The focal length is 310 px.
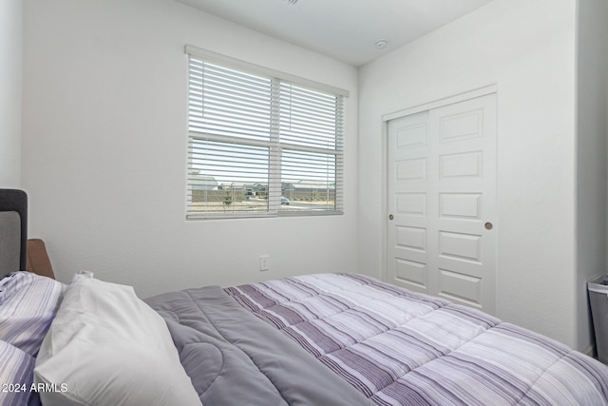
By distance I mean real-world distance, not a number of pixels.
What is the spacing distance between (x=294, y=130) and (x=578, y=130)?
2230 millimetres

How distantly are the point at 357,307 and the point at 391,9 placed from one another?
238 cm

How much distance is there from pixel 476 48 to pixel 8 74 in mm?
3174

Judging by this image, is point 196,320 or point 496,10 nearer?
point 196,320

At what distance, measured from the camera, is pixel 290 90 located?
10.2ft

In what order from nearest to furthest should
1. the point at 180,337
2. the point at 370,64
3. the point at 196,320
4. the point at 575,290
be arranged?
1. the point at 180,337
2. the point at 196,320
3. the point at 575,290
4. the point at 370,64

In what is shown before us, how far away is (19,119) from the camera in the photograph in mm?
1890

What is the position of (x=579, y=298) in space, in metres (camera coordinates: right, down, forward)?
(1.85, 0.64, 2.06)

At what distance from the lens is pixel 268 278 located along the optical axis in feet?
9.60

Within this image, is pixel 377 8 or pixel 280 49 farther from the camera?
pixel 280 49

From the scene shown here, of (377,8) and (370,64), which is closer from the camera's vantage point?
(377,8)

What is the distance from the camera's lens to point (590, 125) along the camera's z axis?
7.16ft

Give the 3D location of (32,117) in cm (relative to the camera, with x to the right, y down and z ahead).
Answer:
(-173, -54, 196)

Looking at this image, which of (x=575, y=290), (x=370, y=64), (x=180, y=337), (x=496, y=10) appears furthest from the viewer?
(x=370, y=64)

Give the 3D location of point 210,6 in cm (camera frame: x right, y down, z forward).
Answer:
(-76, -160, 250)

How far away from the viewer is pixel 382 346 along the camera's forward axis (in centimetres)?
108

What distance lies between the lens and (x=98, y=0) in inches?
84.7

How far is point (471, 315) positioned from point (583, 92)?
187 cm

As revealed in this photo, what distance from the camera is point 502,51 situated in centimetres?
237

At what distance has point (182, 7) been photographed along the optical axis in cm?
247

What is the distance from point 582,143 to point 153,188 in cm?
307

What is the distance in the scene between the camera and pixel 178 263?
2.47 meters

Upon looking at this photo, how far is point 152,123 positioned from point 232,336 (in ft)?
6.17
